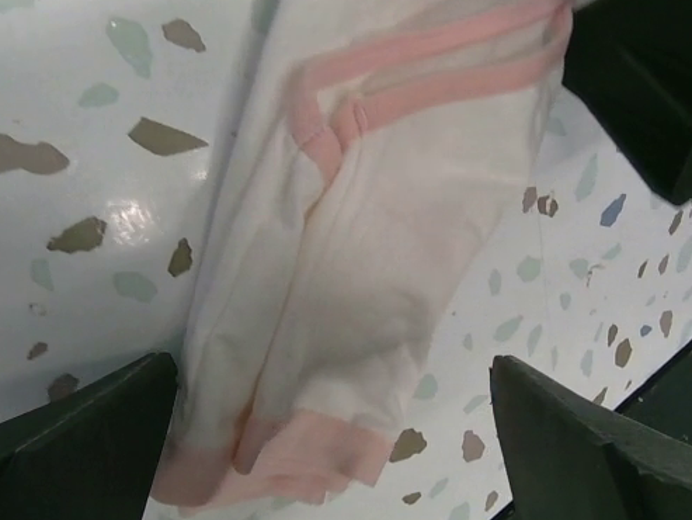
1. Where along the depth axis is the surface at (489, 239), counting from the camera?
The surface at (489, 239) has a depth from the camera of 20.9 cm.
2. What's the spatial distance between the surface at (579, 402) and the surface at (41, 492)?
The surface at (579, 402) and the surface at (41, 492) sit about 9.7 cm from each other.
3. I want to know how far the surface at (379, 83) is from the camera.
Relative to the camera, the surface at (379, 83) sits at a depth of 15.4 cm.
4. From the camera, how far is the surface at (41, 492)?
From the viewpoint of this photo, the surface at (41, 492) is 8.6 cm away.
5. Between the surface at (579, 402) and the surface at (570, 68), which is at greater depth?
When the surface at (579, 402) and the surface at (570, 68) are compared by camera distance, the farther is the surface at (570, 68).
6. How far does the surface at (498, 97) lie from the point of view of this shot?
Seen from the camera, the surface at (498, 97) lies at a depth of 16.8 cm.
